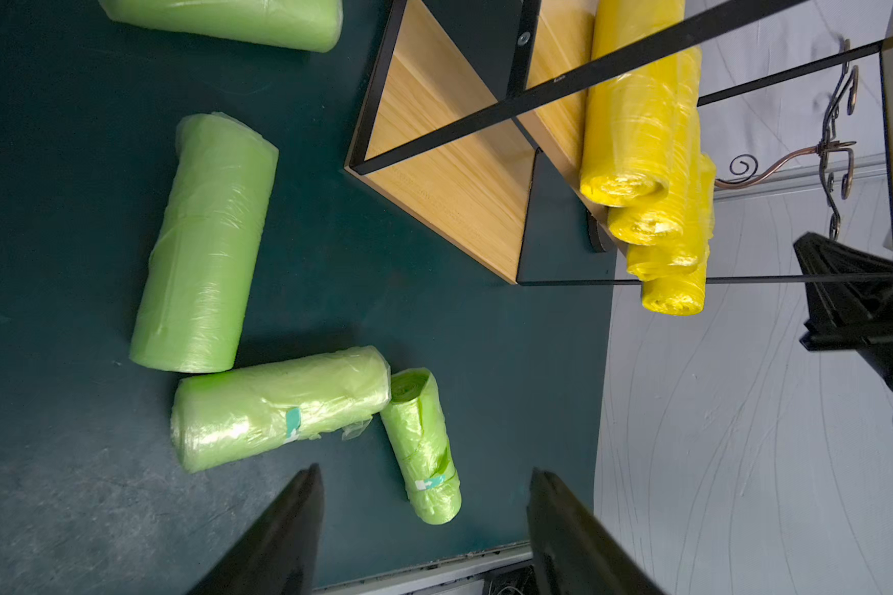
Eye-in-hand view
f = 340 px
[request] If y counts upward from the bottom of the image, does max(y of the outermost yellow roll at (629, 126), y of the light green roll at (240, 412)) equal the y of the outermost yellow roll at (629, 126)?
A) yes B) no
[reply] A) yes
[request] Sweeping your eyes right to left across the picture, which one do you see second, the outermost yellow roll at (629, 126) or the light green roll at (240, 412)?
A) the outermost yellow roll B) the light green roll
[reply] B) the light green roll
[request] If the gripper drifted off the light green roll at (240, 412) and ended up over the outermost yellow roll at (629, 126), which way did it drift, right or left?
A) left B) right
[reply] B) right
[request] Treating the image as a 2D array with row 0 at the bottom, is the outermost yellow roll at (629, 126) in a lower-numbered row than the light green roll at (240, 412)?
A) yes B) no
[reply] B) no
